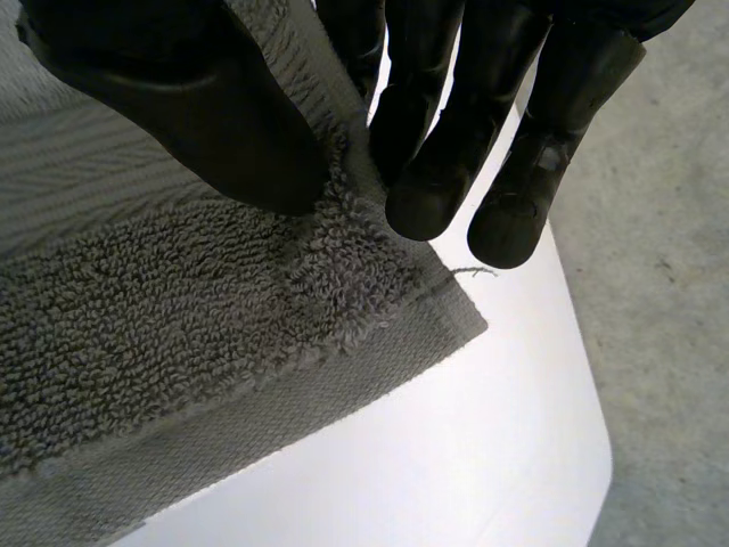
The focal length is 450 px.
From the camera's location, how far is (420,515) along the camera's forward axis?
0.26 m

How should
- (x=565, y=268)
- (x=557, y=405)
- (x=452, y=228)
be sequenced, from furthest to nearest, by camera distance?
1. (x=565, y=268)
2. (x=557, y=405)
3. (x=452, y=228)

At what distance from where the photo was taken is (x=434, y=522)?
0.881 ft

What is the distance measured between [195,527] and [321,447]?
6.7 centimetres

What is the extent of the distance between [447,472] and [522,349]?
0.17 metres

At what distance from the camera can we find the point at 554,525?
0.40m

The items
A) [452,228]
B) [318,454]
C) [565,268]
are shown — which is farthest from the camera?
[565,268]

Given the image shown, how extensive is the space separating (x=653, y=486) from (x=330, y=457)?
52.7cm

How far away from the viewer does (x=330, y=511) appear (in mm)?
215

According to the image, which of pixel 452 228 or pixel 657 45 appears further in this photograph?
pixel 657 45

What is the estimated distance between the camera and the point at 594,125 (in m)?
0.52

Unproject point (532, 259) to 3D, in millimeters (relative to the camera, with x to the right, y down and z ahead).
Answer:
(187, -11, 486)

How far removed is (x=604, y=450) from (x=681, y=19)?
19.09 inches

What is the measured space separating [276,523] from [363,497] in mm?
55

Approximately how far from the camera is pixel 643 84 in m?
0.48

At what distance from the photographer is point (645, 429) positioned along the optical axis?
542 mm

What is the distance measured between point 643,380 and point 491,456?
31.6cm

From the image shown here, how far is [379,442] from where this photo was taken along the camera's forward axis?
0.25 metres

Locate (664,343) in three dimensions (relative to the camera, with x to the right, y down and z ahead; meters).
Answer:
(0.351, 0.085, 0.513)

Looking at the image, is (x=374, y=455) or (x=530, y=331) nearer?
(x=374, y=455)

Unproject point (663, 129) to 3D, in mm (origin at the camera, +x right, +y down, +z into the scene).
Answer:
(327, -152, 479)

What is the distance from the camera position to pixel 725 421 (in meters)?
0.49
